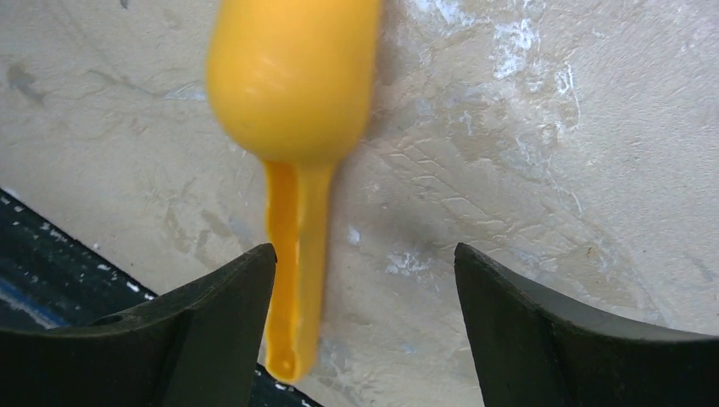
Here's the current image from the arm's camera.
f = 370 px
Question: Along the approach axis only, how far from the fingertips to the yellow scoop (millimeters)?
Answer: 30 mm

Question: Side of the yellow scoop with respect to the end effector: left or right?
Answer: left

